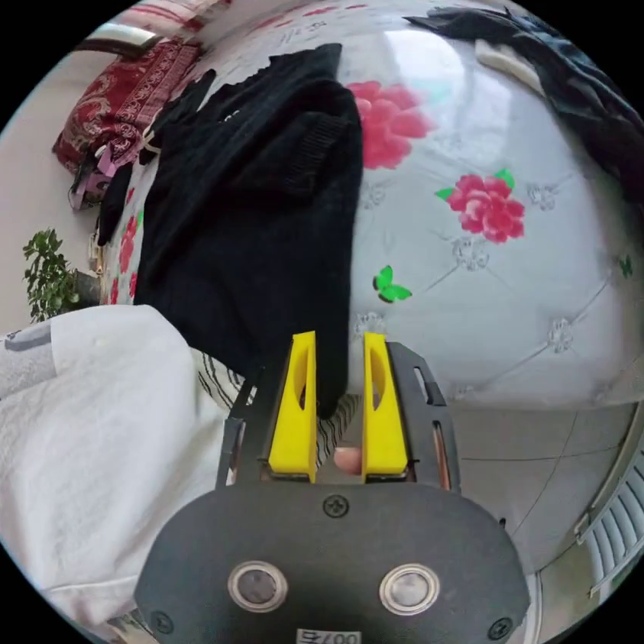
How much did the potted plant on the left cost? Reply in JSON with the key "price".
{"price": "can't tell from the photo"}
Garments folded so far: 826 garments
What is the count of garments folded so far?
826 garments
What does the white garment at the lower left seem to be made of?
Soft fabric
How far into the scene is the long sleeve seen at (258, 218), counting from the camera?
~10 inches.
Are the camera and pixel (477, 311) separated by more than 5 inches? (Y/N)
Y.
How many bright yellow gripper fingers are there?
Two
